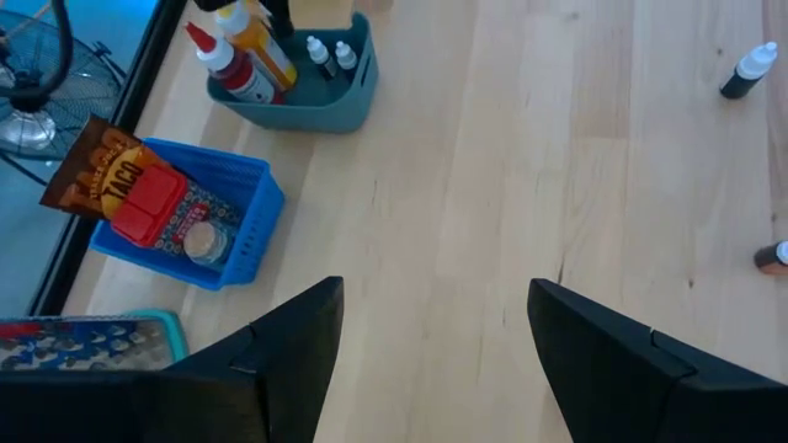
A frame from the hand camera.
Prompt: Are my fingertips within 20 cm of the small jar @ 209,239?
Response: no

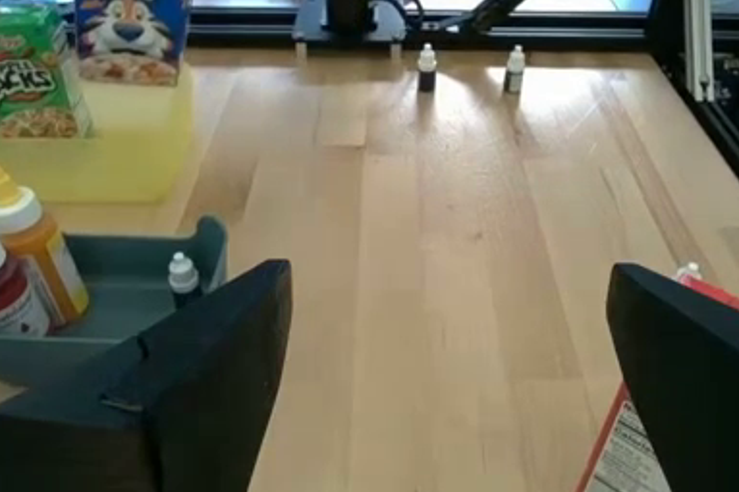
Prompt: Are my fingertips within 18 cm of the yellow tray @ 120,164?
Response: no

